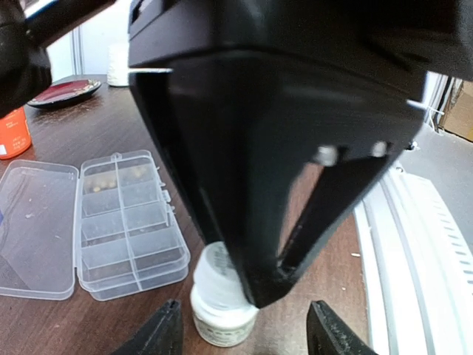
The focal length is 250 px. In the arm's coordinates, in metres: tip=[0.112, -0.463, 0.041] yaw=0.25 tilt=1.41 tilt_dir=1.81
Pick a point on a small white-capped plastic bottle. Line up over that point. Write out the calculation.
Small white-capped plastic bottle: at (224, 314)
Where the gripper would land: (245, 313)
Gap right in the image ~ -0.009 m
Gap up in the image ~ -0.005 m
Image right, in the arm's axes = (cos(yaw), sin(yaw)) = (cos(0.25), sin(0.25)) = (0.969, 0.247)
Image up, in the arm's axes = (-sin(yaw), cos(yaw)) = (-0.247, 0.969)
Move = gap right * image right + gap up * image up = -0.009 * (0.969, 0.247) + (-0.005) * (-0.247, 0.969) = (-0.007, -0.007) m
New position = tip + move = (0.112, -0.463) + (-0.007, -0.007) = (0.105, -0.470) m
Length of the move = sqrt((-0.007)**2 + (-0.007)**2) = 0.010 m
Already lined up (within 0.02 m)? 0.010 < 0.02, so yes
